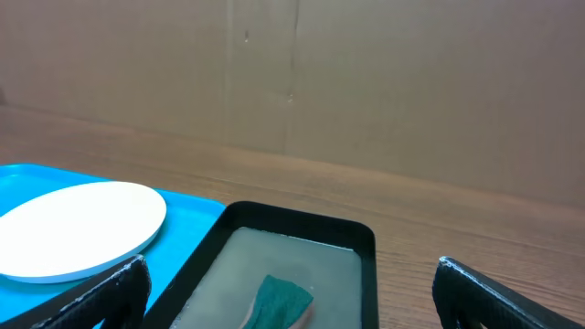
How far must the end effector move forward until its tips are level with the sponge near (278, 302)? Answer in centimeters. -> 13.8
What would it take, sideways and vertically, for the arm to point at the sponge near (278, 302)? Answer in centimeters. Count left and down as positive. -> [1.2, 17.6]
